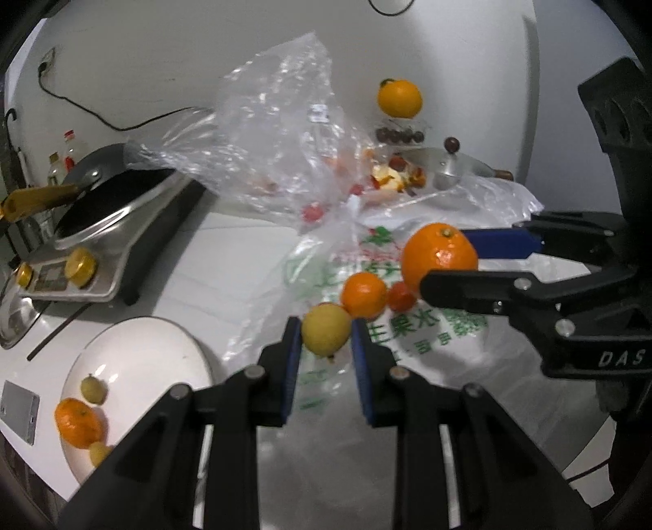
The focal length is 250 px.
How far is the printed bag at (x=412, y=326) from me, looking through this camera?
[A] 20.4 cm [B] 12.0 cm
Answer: A
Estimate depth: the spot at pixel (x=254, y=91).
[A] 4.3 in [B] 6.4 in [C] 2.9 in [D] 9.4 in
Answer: D
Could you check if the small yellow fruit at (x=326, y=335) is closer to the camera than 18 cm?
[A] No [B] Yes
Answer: B
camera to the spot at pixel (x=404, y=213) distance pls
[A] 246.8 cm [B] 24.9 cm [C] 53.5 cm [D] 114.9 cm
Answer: B
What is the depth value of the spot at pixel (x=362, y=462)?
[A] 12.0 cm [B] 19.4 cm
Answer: A
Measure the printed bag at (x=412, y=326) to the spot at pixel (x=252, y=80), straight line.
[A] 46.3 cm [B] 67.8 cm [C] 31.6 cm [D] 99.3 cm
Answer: C
